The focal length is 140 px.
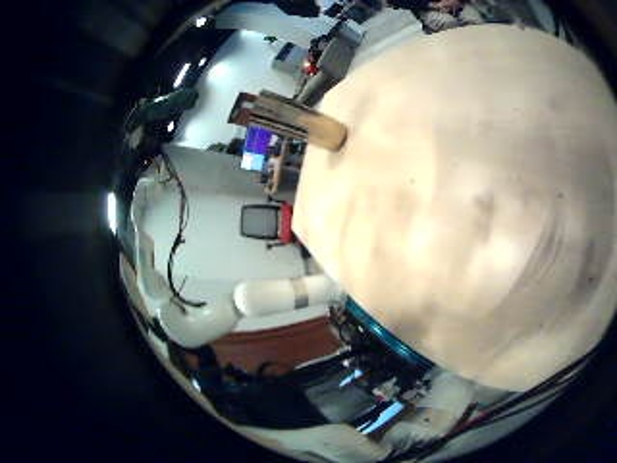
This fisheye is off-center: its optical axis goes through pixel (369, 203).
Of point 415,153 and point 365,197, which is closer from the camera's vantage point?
point 415,153

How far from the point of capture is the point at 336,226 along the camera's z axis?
15.86 inches

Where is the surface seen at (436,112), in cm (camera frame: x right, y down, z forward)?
(12.3, -16.9, 22.6)

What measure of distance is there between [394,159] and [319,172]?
34.6cm

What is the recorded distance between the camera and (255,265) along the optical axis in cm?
148.0

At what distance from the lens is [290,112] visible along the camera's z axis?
0.298m

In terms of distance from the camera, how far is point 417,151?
0.250 m

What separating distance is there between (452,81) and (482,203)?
241 millimetres

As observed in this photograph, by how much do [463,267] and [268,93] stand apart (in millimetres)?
531

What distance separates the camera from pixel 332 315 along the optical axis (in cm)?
41.9

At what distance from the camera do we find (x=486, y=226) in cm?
16.0

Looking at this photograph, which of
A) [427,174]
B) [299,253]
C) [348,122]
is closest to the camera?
[427,174]

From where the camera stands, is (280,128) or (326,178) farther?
(326,178)

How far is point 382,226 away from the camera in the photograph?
0.938ft

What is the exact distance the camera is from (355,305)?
1.262 feet

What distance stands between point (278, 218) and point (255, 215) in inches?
12.35

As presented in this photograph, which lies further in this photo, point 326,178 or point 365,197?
point 326,178

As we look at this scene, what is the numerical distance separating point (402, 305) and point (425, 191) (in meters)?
0.209

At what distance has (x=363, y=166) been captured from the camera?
0.351 meters

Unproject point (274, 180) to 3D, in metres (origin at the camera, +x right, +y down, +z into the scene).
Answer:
(-0.907, -0.222, 1.201)

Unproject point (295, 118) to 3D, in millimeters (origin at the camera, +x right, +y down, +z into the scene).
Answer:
(-193, -221, 314)

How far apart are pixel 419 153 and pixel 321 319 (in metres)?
1.893

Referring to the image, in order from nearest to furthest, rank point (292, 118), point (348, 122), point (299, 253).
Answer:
point (292, 118), point (348, 122), point (299, 253)
